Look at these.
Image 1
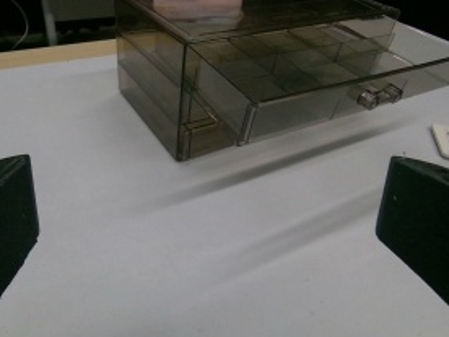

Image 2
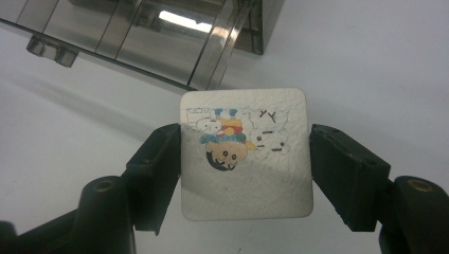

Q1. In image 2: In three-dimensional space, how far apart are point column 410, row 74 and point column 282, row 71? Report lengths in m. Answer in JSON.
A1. {"estimate_m": 0.100}

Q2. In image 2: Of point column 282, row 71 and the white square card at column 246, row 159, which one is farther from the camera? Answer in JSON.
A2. {"estimate": "point column 282, row 71"}

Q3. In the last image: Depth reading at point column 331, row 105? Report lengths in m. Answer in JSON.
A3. {"estimate_m": 0.192}

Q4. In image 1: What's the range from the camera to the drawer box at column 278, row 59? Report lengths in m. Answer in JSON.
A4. {"estimate_m": 0.306}

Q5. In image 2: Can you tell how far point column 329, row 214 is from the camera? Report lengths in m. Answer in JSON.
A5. {"estimate_m": 0.176}

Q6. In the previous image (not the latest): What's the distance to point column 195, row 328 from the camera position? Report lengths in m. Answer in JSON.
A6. {"estimate_m": 0.198}

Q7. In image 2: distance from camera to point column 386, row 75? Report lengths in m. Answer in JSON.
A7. {"estimate_m": 0.188}

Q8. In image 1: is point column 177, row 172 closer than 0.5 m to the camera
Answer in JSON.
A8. {"estimate": true}

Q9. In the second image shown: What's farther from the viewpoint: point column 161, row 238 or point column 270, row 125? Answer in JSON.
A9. {"estimate": "point column 161, row 238"}

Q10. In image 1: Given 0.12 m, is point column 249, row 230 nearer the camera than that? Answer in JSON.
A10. {"estimate": false}

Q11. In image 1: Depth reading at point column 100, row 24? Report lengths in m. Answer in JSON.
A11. {"estimate_m": 1.892}

